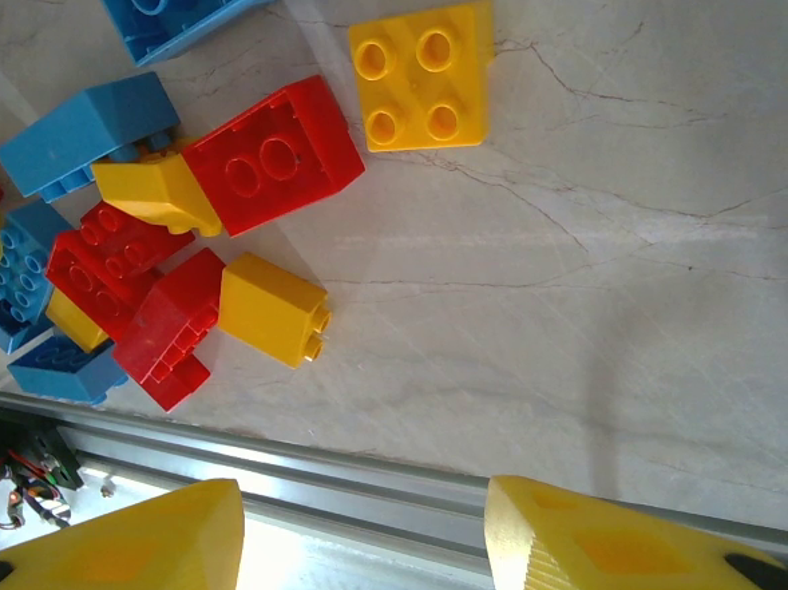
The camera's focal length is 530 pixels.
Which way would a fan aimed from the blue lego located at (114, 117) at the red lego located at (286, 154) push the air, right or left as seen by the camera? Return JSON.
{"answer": "right"}
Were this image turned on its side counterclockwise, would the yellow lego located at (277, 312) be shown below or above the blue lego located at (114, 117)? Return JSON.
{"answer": "above"}
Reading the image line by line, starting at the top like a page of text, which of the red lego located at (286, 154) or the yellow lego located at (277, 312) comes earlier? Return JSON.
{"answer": "the red lego"}
